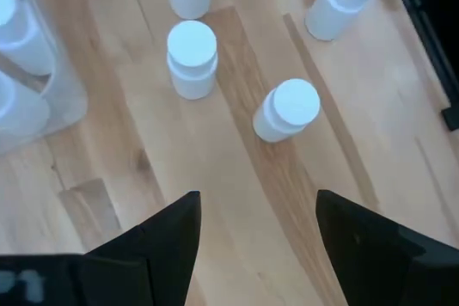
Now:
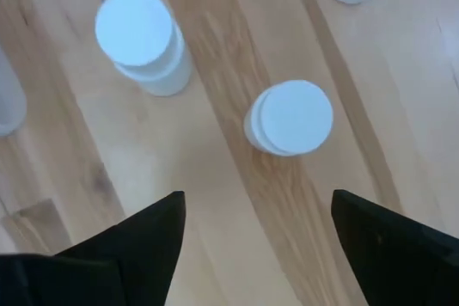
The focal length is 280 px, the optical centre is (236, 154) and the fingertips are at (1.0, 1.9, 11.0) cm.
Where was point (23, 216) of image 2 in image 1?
[77, 191]
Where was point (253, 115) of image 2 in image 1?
[266, 105]
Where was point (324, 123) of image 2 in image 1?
[315, 105]
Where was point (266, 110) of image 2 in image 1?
[276, 98]
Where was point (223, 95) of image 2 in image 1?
[237, 100]
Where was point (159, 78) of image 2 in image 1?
[200, 79]
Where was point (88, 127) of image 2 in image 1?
[134, 122]
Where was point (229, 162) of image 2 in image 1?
[242, 149]
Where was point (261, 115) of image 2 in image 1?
[273, 102]
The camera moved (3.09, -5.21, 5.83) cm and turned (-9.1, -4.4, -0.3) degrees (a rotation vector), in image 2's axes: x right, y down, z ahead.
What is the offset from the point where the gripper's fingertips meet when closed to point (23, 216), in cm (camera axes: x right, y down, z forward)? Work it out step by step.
Same point in image 1: (77, 191)
Lens distortion: small
Without the rotation = (77, 191) rotated by (9.1, 4.4, 0.3) degrees = (105, 145)
Disparity in x = 105 - 23 = 82 px
Pixels from centre = 105 - 236 = -131 px
Depth = (focal length * move right - pixels from centre * move ahead) / disparity = (280 * 3.09 - (-131) * 5.83) / 82 = (865.2 - (-763.73)) / 82 = 1628.93 / 82 = 19.9 cm
Right of the camera ≈ -15.4 cm
Down from the camera ≈ 4.4 cm
Offset = (right, down, depth) - fingertips = (-15.4, 4.4, 19.9) - (1.0, 1.9, 11.0) = (-16.4, 2.5, 8.9) cm
Would closing now pinch that exact spot? no
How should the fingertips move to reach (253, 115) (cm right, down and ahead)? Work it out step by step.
Same point in image 1: (266, 105)
Lens distortion: small
Without the rotation = (266, 105) rotated by (9.1, 4.4, 0.3) degrees = (290, 57)
Disparity in y = 57 - 115 = -58 px
Pixels from centre = 57 - 154 = -97 px
Depth = (focal length * move down - pixels from centre * move ahead) / disparity = (280 * (-5.21) - (-97) * 5.83) / (-58) = (-1458.8 - (-565.51)) / (-58) = -893.29 / (-58) = 15.4 cm
Right of the camera = (x - centre x) * depth / focal length = (253 - 236) * 15.4 / 280 = 0.9 cm
Down from the camera = (y - centre y) * depth / focal length = (115 - 154) * 15.4 / 280 = -2.1 cm
Offset = (right, down, depth) - fingertips = (0.9, -2.1, 15.4) - (1.0, 1.9, 11.0) = (-0.1, -4.0, 4.4) cm
Would closing now pinch that exact spot? no
